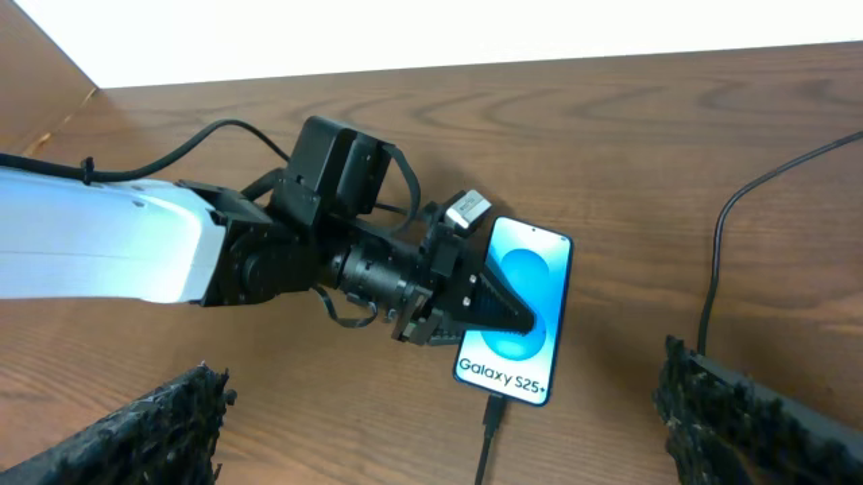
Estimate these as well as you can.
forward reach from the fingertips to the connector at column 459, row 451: 6.3 in
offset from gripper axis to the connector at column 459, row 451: 0.9 in right, 8.2 in down
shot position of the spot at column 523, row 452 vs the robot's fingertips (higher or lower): lower
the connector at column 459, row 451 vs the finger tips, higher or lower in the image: lower
